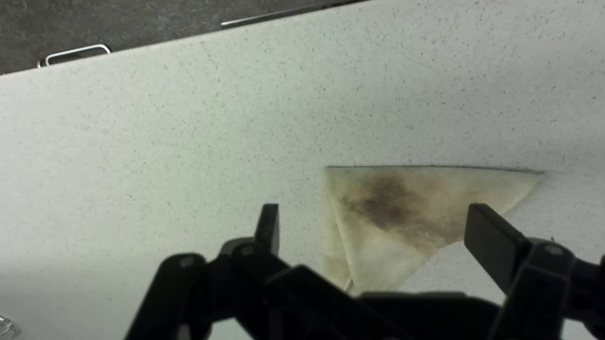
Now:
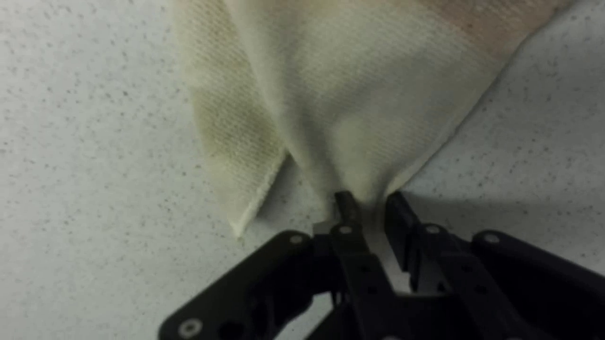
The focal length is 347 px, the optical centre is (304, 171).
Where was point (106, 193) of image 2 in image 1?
hidden
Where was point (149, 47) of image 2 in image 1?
[313, 242]
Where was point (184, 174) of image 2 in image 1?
hidden
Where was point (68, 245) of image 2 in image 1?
hidden
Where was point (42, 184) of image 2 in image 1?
hidden
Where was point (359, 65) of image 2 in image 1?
[387, 252]
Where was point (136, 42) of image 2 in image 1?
[309, 240]
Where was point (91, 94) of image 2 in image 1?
[289, 253]
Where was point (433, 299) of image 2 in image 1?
on the gripper
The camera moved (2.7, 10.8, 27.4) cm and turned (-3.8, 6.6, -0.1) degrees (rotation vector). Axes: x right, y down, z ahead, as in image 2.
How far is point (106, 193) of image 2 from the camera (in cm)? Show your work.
In image 1: hidden, so can't triangulate
Estimated depth ~ 17.9 cm
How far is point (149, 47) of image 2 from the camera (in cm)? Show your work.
In image 1: (313, 242)
Lens distortion: small
Corrected for the turn = (313, 242) rotated by (3.8, -6.6, 0.1) degrees = (273, 218)
Parallax in y = 218 - 47 = 171 px
Pixels from centre = 218 - 171 = 47 px
Depth = (focal length * move down - pixels from centre * move ahead) / parallax = (347 * 10.8 - 47 * 27.4) / 171 = (3747.6 - 1287.8) / 171 = 2459.8 / 171 = 14.4 cm
